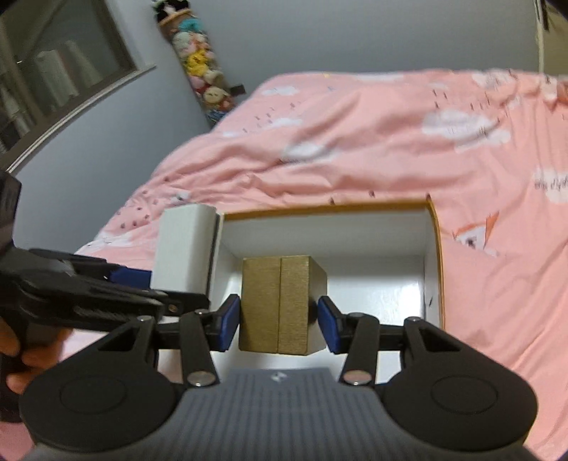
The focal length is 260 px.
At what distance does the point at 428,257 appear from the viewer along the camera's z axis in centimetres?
26.2

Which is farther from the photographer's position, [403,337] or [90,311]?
[90,311]

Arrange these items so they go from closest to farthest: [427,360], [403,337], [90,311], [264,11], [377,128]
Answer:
[427,360], [403,337], [90,311], [377,128], [264,11]

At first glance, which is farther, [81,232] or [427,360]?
[81,232]

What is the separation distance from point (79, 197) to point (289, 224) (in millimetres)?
1349

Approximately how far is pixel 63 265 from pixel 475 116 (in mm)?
783

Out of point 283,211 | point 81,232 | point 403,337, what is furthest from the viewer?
point 81,232

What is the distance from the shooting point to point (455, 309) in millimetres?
240

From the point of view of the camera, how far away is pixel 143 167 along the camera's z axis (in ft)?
4.92

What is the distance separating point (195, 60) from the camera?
157.1 centimetres

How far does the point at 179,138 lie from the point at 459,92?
177.6cm

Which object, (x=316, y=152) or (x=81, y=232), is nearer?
(x=316, y=152)

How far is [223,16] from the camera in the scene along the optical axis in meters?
1.41

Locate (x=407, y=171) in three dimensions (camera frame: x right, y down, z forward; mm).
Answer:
(222, -117, 416)

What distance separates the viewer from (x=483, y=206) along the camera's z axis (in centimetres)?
33.4

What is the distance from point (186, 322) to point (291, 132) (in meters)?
0.52

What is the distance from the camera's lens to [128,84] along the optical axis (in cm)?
128.3

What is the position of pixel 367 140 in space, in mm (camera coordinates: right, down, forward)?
(181, -203, 503)

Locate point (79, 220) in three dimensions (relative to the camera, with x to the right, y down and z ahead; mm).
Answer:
(-1067, -97, 1122)

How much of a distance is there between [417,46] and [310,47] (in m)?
0.75

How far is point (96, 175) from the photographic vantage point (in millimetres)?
1195

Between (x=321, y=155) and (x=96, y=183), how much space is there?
4.275 ft

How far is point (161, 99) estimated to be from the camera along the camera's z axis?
5.092 ft
